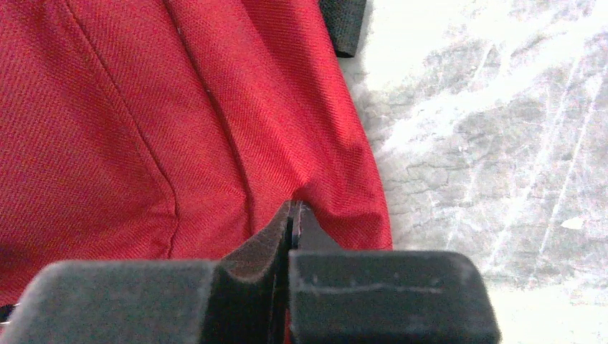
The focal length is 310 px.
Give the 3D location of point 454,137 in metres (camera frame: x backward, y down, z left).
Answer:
(-0.124, -0.013, -0.058)

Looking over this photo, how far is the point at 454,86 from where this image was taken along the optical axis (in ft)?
0.40

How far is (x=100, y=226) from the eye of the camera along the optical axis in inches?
5.30

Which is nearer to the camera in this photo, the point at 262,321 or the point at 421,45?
the point at 262,321

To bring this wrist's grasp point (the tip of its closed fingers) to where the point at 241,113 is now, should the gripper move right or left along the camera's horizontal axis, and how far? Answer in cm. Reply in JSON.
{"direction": "left", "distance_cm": 2.3}

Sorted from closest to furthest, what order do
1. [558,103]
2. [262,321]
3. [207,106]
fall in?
1. [262,321]
2. [558,103]
3. [207,106]

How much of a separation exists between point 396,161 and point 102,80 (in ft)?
0.40

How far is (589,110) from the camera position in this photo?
102 millimetres

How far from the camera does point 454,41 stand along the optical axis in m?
0.12

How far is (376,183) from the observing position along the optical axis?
135 millimetres

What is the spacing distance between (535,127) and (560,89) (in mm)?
14

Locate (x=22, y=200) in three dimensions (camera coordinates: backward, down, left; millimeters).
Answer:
(-115, 11, 107)

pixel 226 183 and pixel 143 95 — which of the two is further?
pixel 226 183

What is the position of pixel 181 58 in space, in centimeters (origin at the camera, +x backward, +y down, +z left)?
(-12.4, -4.5, 5.1)

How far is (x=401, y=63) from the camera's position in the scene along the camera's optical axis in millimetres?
129

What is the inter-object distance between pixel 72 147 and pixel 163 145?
3.2 cm

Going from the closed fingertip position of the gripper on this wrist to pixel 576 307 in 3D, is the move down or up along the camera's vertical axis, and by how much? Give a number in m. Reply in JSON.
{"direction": "down", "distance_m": 0.032}

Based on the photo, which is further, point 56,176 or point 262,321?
point 56,176

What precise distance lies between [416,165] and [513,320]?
73mm

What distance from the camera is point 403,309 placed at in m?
0.03

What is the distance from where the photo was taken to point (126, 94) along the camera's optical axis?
122mm

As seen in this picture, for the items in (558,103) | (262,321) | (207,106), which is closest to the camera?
(262,321)

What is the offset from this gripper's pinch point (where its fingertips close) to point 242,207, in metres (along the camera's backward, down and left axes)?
(-0.001, -0.001, 0.027)

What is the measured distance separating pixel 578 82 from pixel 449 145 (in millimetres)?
45

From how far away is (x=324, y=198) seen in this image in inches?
5.34

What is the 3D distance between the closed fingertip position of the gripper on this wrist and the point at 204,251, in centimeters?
5.0

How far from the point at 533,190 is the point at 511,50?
51 millimetres
